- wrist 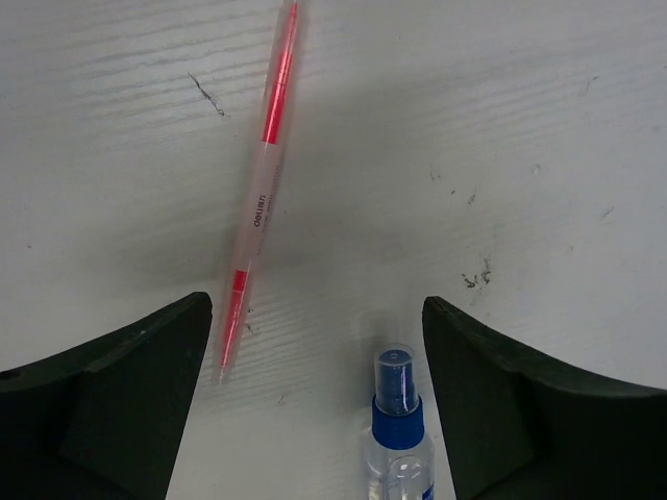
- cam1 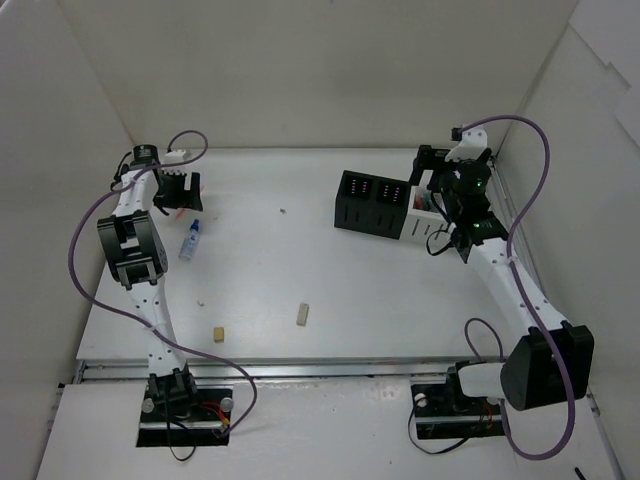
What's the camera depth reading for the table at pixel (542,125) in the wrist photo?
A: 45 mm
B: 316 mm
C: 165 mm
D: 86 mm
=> C
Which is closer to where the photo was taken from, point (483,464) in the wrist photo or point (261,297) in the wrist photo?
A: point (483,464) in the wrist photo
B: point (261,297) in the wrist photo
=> A
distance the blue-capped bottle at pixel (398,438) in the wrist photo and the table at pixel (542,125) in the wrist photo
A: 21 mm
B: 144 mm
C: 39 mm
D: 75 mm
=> B
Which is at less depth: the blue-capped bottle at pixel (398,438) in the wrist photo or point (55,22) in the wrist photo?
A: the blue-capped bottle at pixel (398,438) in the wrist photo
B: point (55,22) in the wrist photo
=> B
